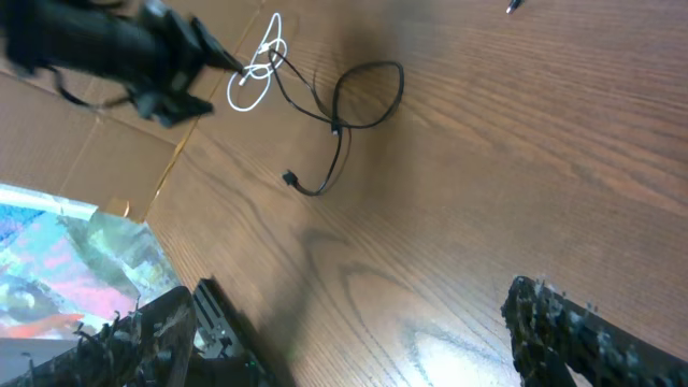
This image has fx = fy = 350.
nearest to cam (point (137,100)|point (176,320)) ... point (176,320)
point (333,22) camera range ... 63 cm
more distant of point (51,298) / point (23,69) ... point (51,298)
